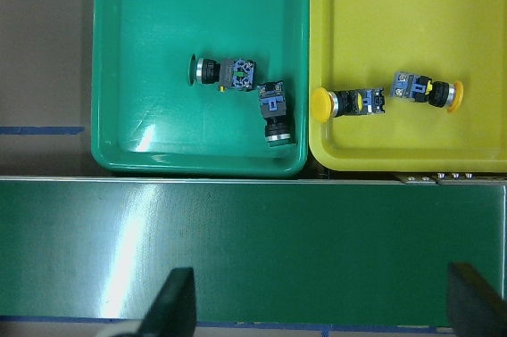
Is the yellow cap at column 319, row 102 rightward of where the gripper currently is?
Yes

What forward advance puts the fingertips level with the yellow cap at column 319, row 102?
0.294 m forward.

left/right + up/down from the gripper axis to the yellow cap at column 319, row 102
0.022 m right, 0.050 m up.

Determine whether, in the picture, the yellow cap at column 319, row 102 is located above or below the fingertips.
Above.

